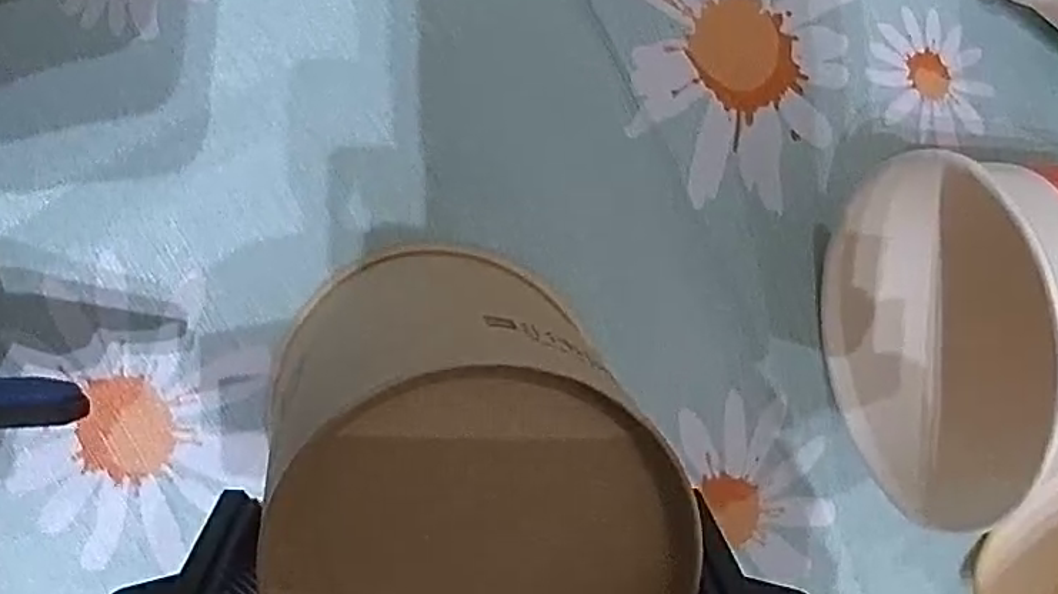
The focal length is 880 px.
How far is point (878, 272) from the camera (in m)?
0.181
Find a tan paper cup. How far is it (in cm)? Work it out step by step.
Location: (479, 530)
Edges: (266, 489), (700, 525)
Size in the image = √((700 − 266)² + (525 − 489)²) = 435 px
True size ≈ 4.9 cm
Depth = focal length × true size / size in the image = 880 × 4.9 / 435 = 9.9 cm
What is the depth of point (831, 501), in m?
0.192
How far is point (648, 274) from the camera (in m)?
0.182
